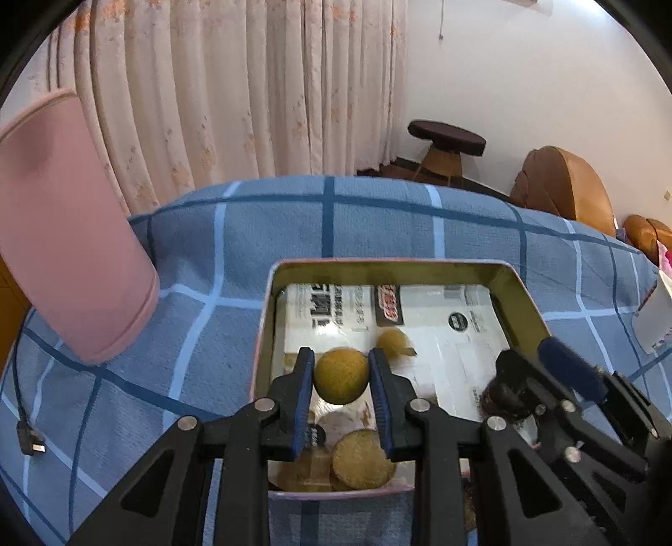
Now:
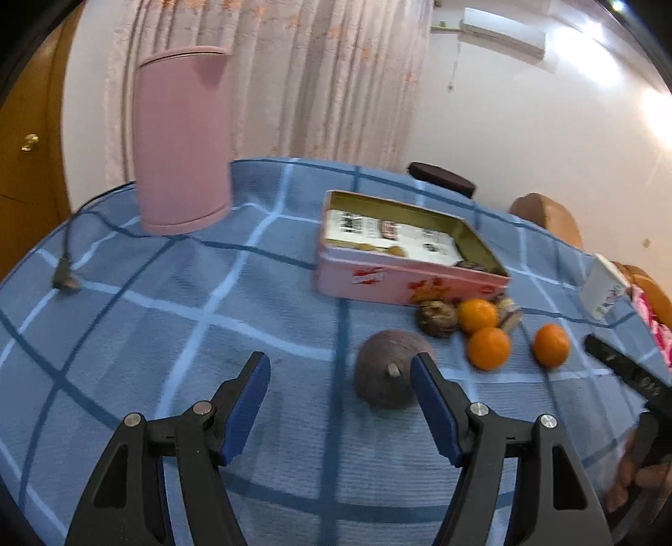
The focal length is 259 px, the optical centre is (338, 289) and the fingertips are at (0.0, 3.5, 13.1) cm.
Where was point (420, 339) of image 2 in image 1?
out of view
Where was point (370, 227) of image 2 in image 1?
[357, 304]
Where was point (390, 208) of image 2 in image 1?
[387, 267]
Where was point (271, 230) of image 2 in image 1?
[201, 352]
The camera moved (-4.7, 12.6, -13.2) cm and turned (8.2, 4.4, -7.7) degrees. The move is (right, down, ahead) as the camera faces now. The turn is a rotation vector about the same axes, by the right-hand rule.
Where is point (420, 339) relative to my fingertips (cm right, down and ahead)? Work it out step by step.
In image 1: out of view, so can't triangulate
Estimated depth ~ 14.4 cm
Right of the camera ~ 4.8 cm
Down from the camera ~ 2.9 cm
Offset = (right, down, depth) - fingertips = (4.8, 2.9, 14.4) - (0.0, 3.5, 13.1) = (4.8, -0.6, 1.3) cm
Between the fingers? maybe
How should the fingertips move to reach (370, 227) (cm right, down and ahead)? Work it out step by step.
In image 1: (357, 304)
Lens distortion: small
Corrected for the turn = (357, 304) rotated by (-8.2, -4.4, 7.7) degrees = (333, 343)
Shift in y = 343 - 227 = 116 px
Pixels from centre = 343 - 289 = 54 px
Depth = (focal length * move down - pixels from centre * move ahead) / shift = (259 * 12.6 - 54 * (-13.2)) / 116 = (3263.4 - (-712.8)) / 116 = 3976.2 / 116 = 34.3 cm
Right of the camera ~ 4.3 cm
Down from the camera ~ -8.4 cm
Offset = (right, down, depth) - fingertips = (4.3, -8.4, 34.3) - (0.0, 3.5, 13.1) = (4.3, -11.9, 21.2) cm
Between the fingers? no
